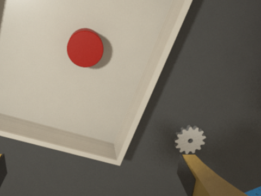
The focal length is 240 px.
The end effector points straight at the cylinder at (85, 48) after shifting 11 mm to the left and 6 mm up.
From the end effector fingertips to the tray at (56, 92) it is 262 mm.
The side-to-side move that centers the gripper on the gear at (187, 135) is 148 mm to the right.
